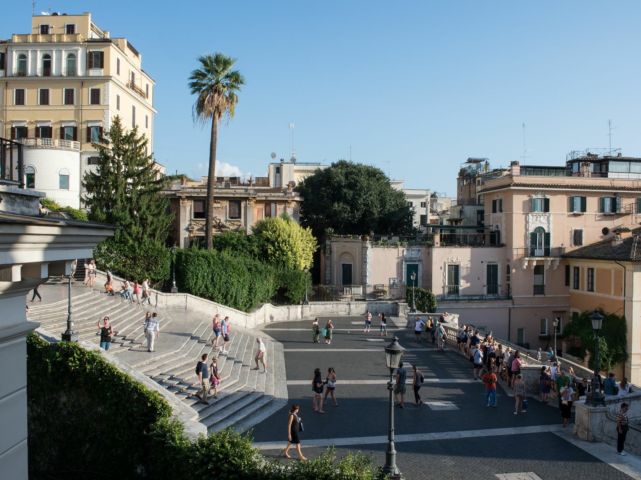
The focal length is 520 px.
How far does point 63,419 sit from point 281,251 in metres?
26.6

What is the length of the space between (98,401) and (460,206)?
148 feet

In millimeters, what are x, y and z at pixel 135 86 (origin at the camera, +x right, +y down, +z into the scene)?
(-16354, -13662, 45817)

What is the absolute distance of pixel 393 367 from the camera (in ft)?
38.7

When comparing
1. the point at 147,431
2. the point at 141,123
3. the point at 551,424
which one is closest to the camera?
the point at 147,431

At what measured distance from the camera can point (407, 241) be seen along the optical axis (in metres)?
43.4

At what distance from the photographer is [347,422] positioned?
52.1 feet

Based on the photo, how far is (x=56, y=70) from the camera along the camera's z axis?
40.1 metres

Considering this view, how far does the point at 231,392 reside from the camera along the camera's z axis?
17.3 meters

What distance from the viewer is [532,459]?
13.7 m

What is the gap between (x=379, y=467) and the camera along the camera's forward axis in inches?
382

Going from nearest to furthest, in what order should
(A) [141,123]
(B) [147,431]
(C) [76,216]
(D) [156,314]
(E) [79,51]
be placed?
1. (B) [147,431]
2. (D) [156,314]
3. (C) [76,216]
4. (E) [79,51]
5. (A) [141,123]

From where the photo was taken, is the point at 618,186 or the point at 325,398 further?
the point at 618,186

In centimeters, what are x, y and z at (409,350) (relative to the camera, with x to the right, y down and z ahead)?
(440, 547, 2564)

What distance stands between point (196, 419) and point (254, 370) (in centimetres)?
745

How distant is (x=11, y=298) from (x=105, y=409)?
932cm

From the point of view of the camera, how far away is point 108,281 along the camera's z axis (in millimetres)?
25590

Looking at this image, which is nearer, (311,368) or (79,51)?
(311,368)

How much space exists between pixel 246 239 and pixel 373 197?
1432cm

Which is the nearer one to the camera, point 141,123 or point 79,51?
point 79,51

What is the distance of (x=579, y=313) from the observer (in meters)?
41.7

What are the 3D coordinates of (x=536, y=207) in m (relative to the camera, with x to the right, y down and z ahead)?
(17.65, -2.63, 42.64)

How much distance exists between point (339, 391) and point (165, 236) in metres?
17.4
